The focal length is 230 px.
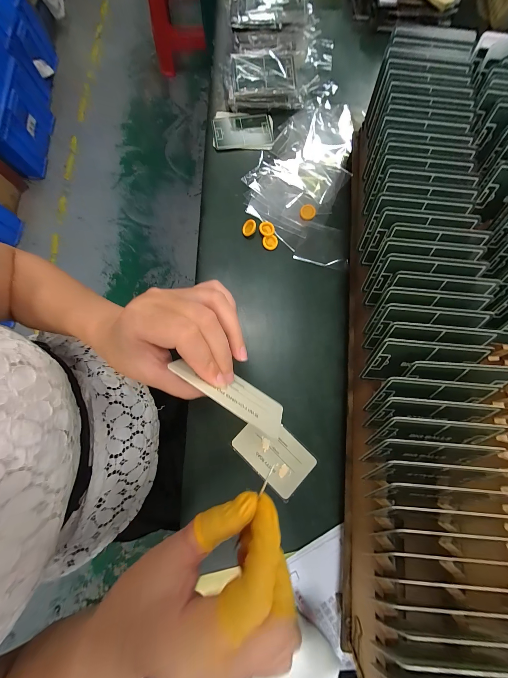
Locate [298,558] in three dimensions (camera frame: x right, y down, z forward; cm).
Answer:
(4.7, 22.8, 24.2)

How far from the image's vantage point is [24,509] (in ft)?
0.62

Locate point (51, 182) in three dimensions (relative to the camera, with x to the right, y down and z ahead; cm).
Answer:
(-103.4, -80.2, 119.4)

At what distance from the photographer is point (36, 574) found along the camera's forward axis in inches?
7.30

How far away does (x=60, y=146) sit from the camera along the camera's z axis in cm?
120.1

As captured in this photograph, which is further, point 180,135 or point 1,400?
point 180,135

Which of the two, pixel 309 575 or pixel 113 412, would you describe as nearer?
pixel 309 575

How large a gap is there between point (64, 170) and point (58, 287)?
1467mm

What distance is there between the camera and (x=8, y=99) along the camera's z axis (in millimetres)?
1032

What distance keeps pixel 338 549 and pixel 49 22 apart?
2.56 m

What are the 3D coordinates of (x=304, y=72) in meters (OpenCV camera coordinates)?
(0.076, -0.402, 0.352)

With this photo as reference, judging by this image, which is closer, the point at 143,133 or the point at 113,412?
the point at 113,412

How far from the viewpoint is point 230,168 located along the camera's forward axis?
1.083 feet

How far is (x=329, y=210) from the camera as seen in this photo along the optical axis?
1.040 ft

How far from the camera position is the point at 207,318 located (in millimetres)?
152

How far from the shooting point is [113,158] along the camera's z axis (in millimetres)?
1250

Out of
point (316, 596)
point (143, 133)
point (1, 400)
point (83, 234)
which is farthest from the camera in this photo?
point (143, 133)

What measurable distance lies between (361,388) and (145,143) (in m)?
1.67

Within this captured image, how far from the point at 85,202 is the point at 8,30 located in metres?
0.76

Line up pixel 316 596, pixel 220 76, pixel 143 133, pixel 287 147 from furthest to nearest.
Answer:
pixel 143 133, pixel 220 76, pixel 287 147, pixel 316 596

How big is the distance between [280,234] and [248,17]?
0.986 ft

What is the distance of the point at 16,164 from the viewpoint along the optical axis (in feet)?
3.62

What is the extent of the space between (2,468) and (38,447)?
0.072 ft
